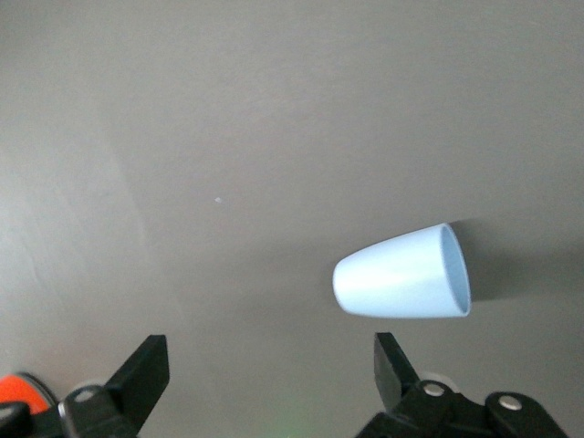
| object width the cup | 6.9 cm. |
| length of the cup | 11.7 cm. |
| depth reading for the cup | 28.2 cm. |
